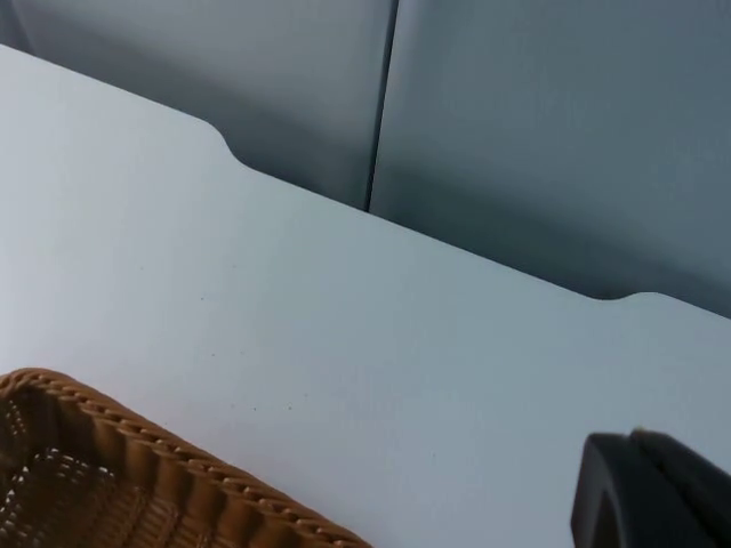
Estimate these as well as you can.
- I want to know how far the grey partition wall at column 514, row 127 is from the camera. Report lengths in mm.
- 563mm
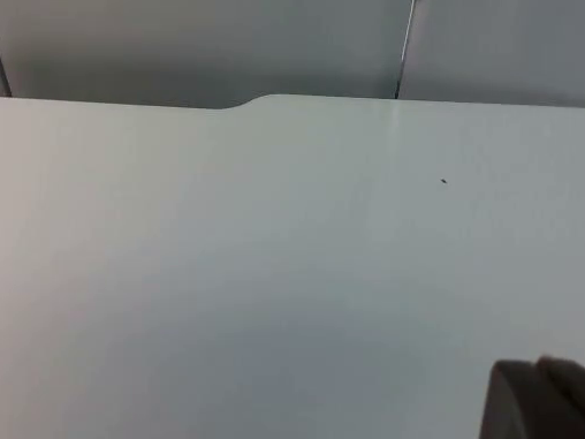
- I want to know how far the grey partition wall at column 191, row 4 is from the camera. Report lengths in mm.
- 664mm
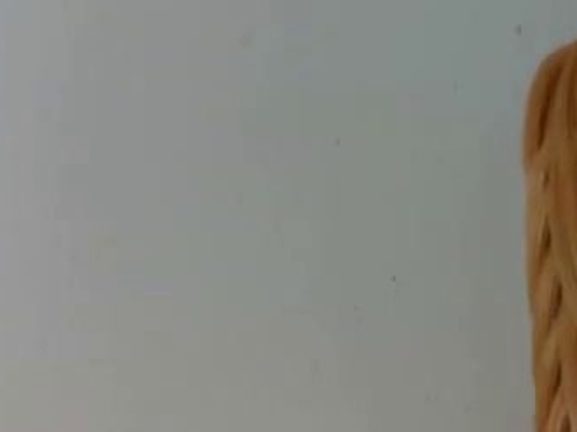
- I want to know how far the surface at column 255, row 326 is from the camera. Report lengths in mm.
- 203mm
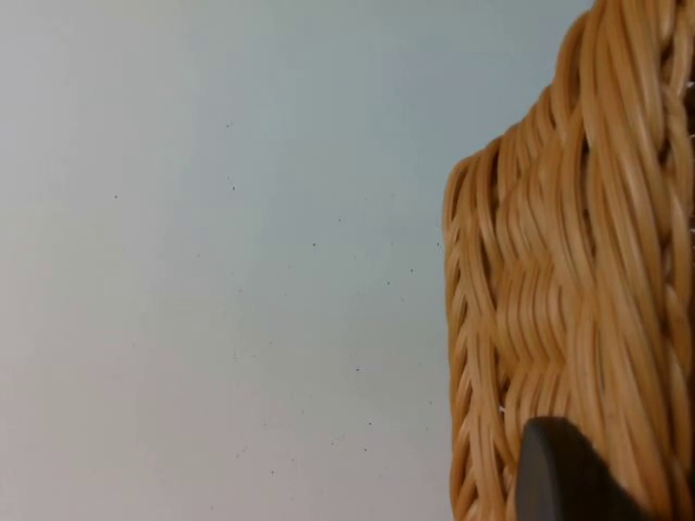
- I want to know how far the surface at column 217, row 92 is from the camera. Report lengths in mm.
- 373mm
